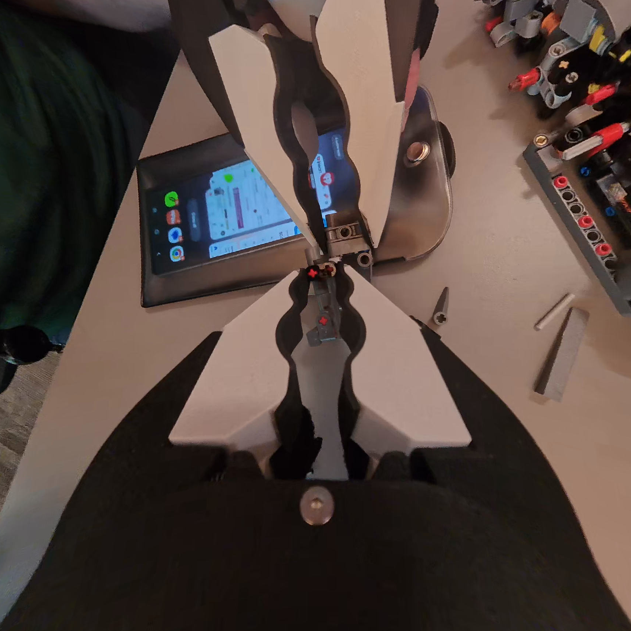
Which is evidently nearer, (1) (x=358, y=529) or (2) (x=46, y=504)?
(1) (x=358, y=529)

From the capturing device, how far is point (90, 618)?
0.134 ft

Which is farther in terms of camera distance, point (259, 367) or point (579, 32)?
point (579, 32)

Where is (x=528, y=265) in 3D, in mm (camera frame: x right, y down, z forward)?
(117, -28, 159)

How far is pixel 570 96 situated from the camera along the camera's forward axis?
0.476ft

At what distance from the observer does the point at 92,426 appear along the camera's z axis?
0.224m

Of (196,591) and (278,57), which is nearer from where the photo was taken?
(196,591)

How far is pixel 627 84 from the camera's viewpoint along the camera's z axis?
119 mm

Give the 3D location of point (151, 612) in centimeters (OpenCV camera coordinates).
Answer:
(-2.1, 3.9, 4.1)

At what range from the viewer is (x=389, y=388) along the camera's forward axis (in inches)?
2.97

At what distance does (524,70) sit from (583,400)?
18.7cm

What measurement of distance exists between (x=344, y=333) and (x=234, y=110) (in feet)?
0.354

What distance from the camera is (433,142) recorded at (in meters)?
0.153

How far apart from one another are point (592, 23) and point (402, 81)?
0.332ft

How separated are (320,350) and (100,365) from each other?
0.555 feet

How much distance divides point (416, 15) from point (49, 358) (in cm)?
162.9

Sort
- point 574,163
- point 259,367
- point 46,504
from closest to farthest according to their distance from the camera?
point 259,367
point 574,163
point 46,504

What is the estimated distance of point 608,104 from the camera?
0.133 meters

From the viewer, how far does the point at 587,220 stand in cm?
14.5

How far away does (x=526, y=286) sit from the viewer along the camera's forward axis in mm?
158

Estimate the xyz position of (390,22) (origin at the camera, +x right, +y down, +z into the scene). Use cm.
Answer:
(2.6, -9.9, 9.4)

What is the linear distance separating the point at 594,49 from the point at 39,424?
0.409 m

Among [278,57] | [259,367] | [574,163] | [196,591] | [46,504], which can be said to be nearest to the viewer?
[196,591]
